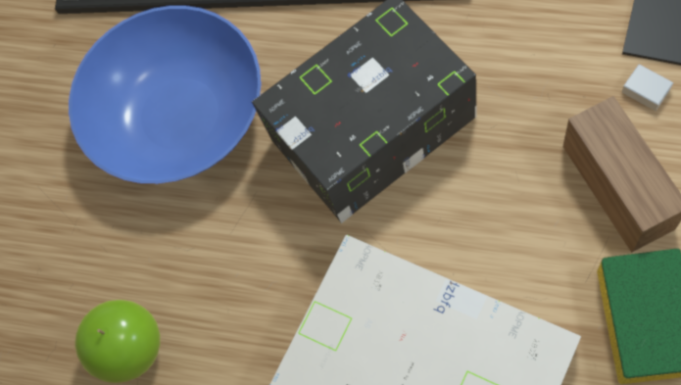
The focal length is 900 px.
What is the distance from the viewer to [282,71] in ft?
2.977

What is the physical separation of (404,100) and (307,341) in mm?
223

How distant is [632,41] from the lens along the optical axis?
33.76 inches

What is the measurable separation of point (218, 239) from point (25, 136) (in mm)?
236

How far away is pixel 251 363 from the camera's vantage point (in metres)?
0.805

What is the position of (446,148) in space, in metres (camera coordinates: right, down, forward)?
(0.100, -0.042, 0.852)

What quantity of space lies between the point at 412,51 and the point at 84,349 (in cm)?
38.0

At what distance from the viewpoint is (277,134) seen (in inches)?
31.34

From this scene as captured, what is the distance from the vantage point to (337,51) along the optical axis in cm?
80.7

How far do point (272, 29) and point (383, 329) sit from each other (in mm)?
342

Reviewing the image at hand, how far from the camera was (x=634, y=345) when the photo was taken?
2.386 ft

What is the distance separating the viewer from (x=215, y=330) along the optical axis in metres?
0.821

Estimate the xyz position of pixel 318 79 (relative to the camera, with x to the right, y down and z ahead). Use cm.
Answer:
(-1.9, -9.9, 80.0)

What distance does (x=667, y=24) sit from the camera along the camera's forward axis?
859 mm

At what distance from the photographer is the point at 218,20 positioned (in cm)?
88.1

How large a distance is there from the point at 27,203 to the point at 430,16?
0.438 metres

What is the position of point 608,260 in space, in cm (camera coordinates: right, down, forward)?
(22.7, 5.7, 75.5)
